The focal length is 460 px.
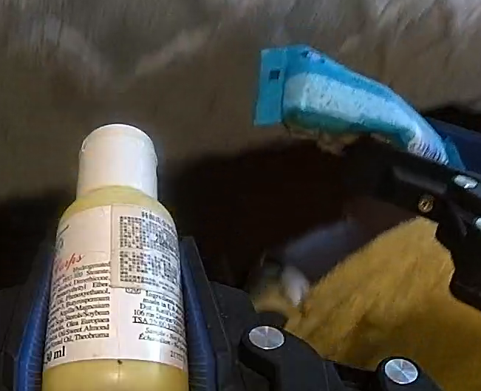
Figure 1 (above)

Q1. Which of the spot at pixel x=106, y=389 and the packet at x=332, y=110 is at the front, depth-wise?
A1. the spot at pixel x=106, y=389

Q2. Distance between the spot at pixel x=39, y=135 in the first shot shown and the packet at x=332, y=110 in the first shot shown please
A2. ~0.119 m

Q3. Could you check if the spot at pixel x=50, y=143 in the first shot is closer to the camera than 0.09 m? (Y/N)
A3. N

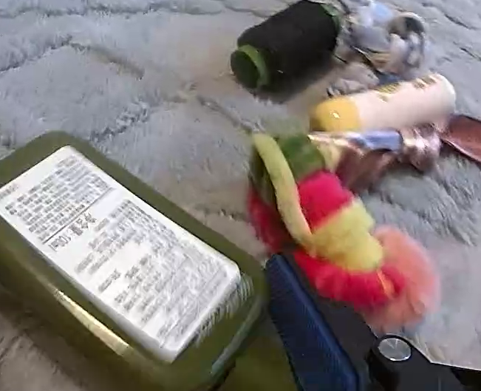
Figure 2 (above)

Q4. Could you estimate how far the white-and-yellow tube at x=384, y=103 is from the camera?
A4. ~0.165 m

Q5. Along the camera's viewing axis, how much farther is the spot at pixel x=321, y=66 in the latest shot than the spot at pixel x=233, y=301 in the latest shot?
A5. ~0.085 m

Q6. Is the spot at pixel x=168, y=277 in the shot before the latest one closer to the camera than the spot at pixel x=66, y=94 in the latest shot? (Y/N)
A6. Y

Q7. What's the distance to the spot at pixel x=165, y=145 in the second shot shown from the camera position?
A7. ~0.158 m

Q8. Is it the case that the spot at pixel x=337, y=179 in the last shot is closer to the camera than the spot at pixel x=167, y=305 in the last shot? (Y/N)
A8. N

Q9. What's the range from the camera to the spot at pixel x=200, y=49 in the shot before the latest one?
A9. ~0.175 m

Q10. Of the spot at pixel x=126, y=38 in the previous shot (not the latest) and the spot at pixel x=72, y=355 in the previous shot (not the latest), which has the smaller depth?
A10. the spot at pixel x=72, y=355 in the previous shot (not the latest)

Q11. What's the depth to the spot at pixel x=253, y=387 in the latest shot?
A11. ~0.110 m

